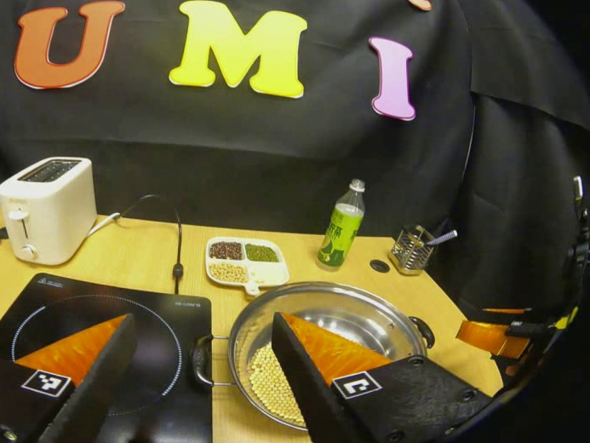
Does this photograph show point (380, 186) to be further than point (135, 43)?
Yes

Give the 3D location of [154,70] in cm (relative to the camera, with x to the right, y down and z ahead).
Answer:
(-31.1, -41.9, 49.5)

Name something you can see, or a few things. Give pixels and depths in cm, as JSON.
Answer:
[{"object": "green bottle", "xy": [340, 226], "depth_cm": 51.4}, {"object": "white toaster", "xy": [47, 208], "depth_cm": 27.8}]

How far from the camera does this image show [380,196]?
2.673 ft

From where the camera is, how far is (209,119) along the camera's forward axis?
60.4cm

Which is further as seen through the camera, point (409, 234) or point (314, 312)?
point (409, 234)

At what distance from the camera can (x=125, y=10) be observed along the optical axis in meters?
0.38

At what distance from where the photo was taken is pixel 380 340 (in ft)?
1.19

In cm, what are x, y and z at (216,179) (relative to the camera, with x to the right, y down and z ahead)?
(-20.0, -12.4, 67.3)

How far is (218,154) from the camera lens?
64.5 cm

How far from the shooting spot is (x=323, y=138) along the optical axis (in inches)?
27.52

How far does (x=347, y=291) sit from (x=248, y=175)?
0.44m

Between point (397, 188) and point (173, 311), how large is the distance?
74.8 centimetres

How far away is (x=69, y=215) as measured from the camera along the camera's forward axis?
0.34 meters

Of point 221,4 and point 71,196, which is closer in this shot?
point 71,196

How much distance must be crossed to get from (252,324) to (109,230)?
1.298ft

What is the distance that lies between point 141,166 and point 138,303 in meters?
0.44

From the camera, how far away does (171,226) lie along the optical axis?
22.31 inches
